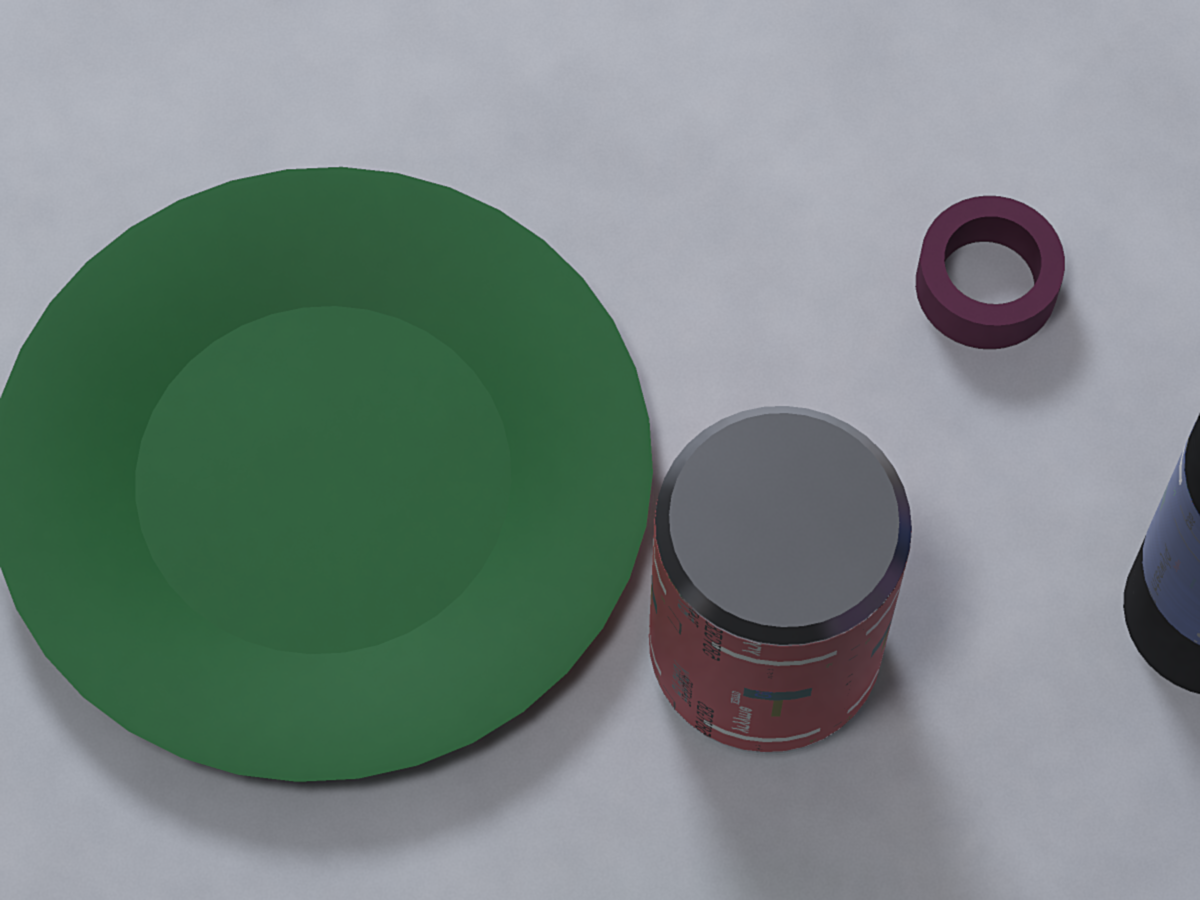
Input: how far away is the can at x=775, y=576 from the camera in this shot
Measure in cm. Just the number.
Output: 91
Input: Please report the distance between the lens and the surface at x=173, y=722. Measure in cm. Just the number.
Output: 100
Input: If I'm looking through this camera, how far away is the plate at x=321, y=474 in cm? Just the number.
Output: 104
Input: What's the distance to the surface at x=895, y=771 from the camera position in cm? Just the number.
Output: 101
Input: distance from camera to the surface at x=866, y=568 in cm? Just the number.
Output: 92
